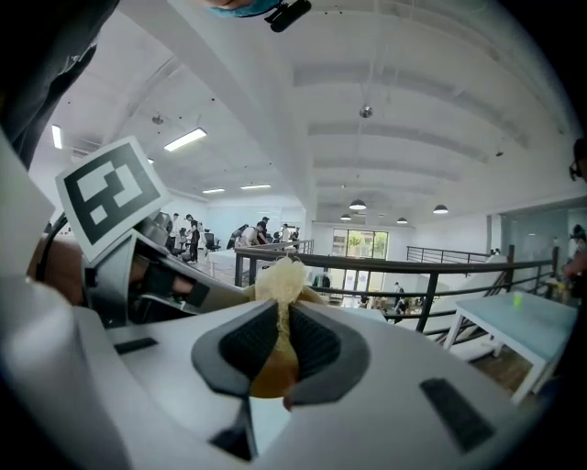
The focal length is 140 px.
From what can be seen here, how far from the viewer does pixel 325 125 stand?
2.675 m

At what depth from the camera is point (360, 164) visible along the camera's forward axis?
12.806 feet

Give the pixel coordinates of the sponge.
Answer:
[280, 280]

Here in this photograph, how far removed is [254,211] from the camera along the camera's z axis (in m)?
5.378

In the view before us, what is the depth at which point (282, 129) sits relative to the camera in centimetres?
151.6

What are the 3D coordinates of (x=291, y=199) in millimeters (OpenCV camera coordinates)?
(172, -1349, 5277)

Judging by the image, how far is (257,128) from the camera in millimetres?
1122

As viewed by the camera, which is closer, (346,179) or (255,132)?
(255,132)

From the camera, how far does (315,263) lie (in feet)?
2.969

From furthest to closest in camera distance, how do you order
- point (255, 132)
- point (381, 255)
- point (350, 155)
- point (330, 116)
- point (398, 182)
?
point (381, 255), point (398, 182), point (350, 155), point (330, 116), point (255, 132)

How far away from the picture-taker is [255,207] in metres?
5.391

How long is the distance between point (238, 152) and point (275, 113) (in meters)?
2.952

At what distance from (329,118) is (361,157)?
5.783 ft

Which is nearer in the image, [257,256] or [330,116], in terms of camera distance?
[257,256]

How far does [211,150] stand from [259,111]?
348.0cm

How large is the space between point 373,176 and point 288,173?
400.2 centimetres

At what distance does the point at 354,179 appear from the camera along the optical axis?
4.811 meters

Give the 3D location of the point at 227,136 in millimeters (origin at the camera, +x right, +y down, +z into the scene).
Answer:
(-1478, -2473, 2920)
